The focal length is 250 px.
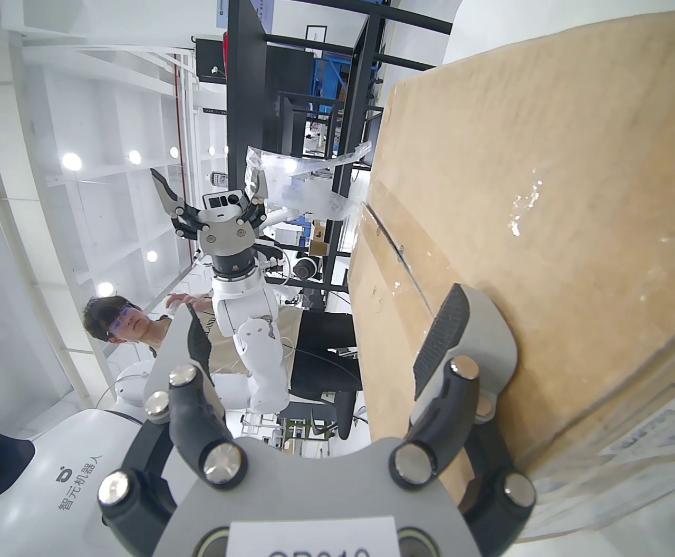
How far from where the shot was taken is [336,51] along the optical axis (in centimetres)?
83.1

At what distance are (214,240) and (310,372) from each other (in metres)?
0.741

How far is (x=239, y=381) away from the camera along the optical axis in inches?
24.07

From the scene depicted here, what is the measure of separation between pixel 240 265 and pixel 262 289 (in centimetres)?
6.0

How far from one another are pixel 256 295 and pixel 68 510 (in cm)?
36.9

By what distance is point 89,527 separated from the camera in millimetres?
295

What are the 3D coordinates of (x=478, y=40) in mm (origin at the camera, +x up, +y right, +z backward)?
(374, 228, -364)

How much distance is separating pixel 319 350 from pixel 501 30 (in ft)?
3.222

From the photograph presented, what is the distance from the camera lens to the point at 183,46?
292.7cm

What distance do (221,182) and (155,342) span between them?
2.442 feet

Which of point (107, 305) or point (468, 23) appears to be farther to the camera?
point (107, 305)

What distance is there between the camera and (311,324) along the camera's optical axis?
1040mm

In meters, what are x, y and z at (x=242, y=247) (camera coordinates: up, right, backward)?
(0.042, -0.122, -0.348)

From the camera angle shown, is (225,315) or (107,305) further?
(107,305)

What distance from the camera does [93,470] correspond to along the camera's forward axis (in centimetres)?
34.3

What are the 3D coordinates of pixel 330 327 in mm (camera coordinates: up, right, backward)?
(-200, -6, -1049)

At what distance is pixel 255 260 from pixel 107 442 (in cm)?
37.0

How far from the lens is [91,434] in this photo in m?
0.395

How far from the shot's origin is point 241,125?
718mm

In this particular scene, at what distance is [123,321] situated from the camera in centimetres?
100.3
